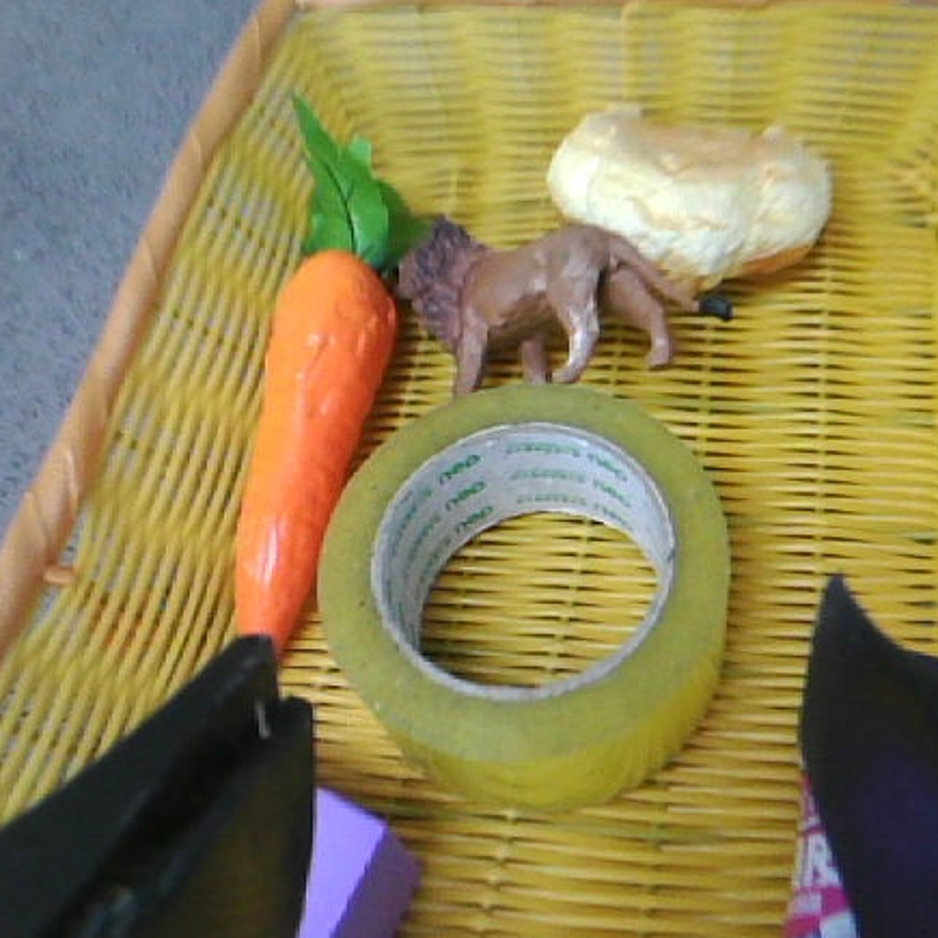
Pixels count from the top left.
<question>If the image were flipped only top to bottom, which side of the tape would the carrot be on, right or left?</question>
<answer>left</answer>
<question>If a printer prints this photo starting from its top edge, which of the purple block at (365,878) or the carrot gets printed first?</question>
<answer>the carrot</answer>
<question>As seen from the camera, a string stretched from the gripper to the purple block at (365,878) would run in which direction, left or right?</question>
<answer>left</answer>
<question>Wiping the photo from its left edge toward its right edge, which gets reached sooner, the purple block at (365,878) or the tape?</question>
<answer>the purple block</answer>
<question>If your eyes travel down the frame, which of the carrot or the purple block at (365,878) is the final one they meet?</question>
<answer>the purple block</answer>
